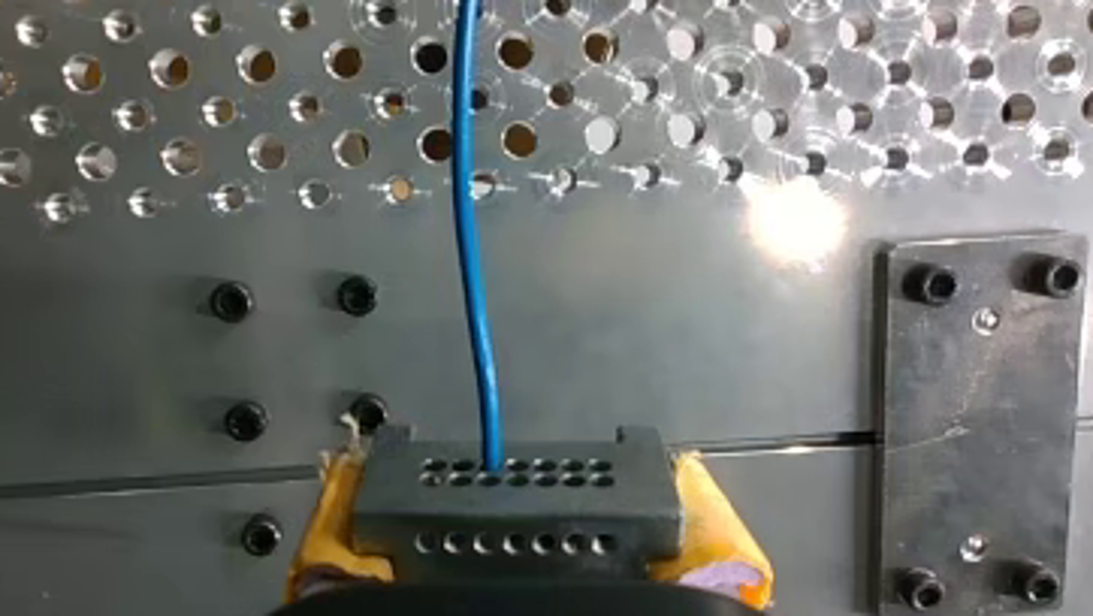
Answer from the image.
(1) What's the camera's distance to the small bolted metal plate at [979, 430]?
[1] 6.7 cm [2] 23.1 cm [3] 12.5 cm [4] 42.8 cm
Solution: [2]
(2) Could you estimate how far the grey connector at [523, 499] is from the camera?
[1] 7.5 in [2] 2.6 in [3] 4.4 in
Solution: [3]
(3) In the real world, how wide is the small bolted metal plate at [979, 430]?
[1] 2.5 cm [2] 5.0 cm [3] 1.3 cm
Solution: [2]
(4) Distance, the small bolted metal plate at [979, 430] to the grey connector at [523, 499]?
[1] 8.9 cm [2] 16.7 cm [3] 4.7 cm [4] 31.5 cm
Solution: [2]
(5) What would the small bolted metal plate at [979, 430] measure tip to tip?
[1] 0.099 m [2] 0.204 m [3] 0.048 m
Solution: [1]
